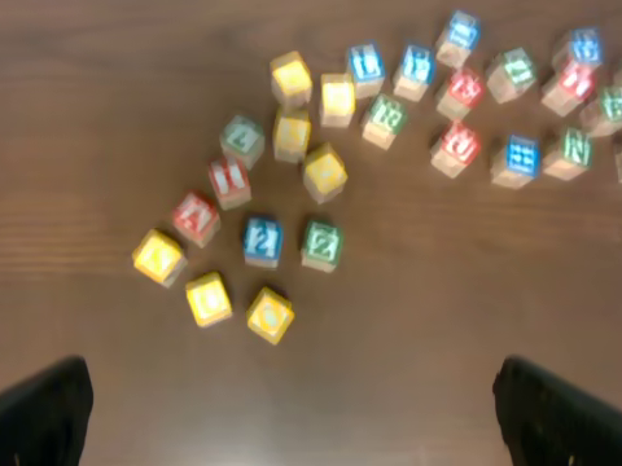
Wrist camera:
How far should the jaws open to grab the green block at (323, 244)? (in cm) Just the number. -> 3.3
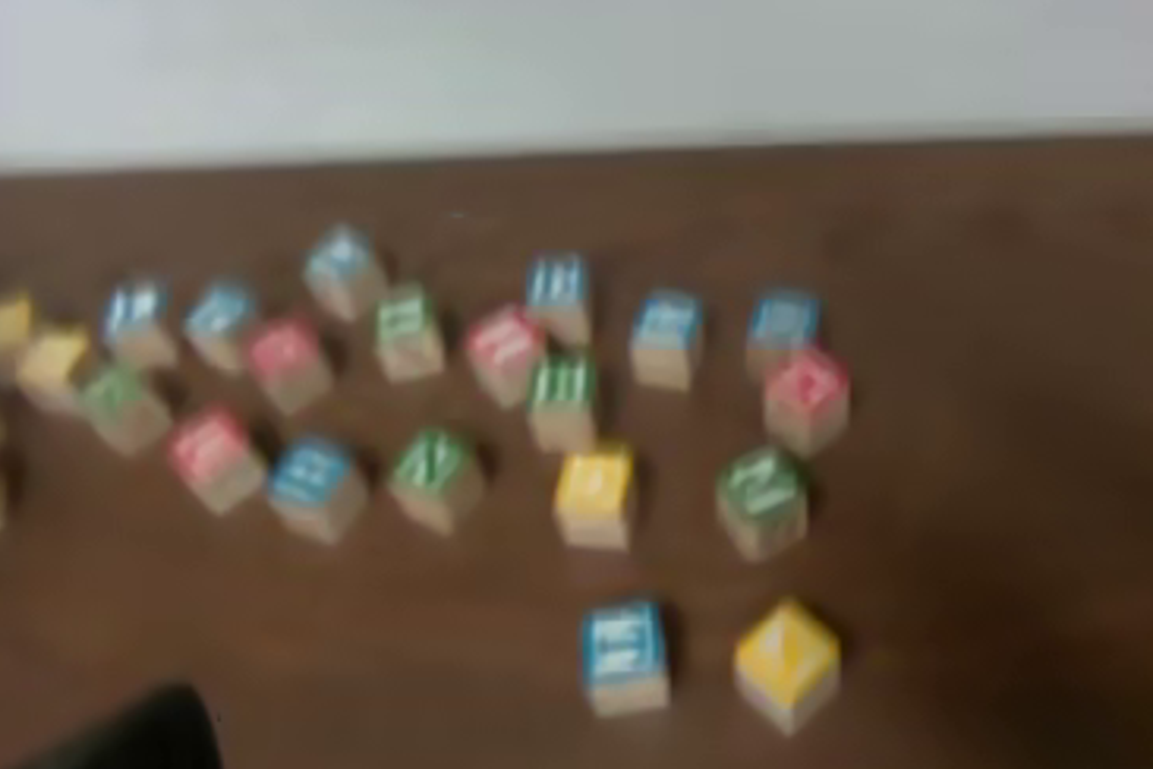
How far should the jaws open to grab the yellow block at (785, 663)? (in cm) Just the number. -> 4.3
